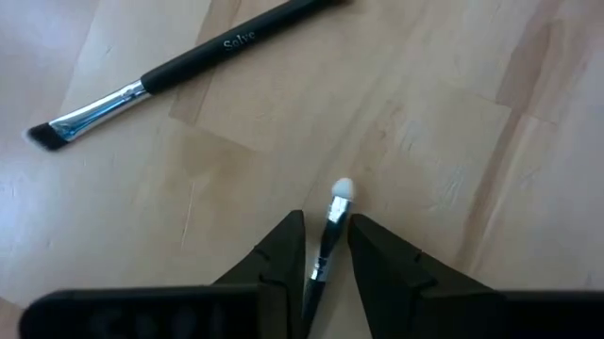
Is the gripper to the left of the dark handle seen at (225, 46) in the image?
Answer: no
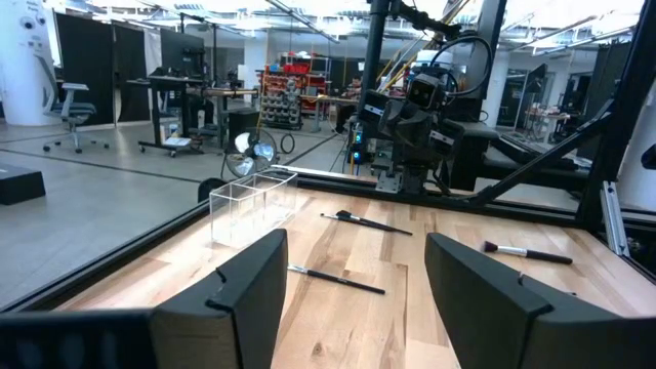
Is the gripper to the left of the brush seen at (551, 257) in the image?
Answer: yes
